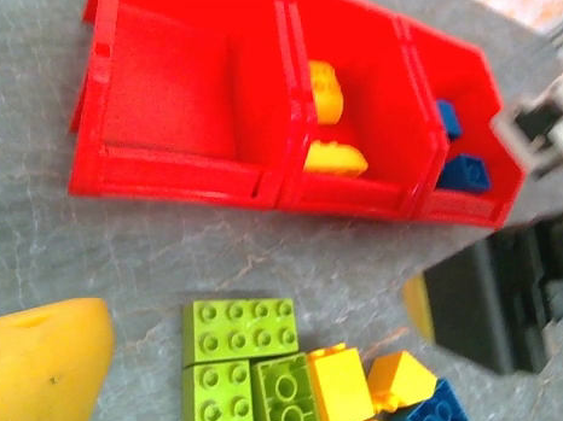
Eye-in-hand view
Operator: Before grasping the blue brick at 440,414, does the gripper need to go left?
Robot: No
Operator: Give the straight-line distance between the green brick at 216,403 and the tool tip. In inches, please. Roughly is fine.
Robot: Something like 7 inches.
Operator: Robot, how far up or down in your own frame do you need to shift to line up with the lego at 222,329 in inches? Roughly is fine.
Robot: Move 5 inches down.
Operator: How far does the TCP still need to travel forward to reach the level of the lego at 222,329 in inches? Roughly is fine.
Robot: 5 inches ahead.
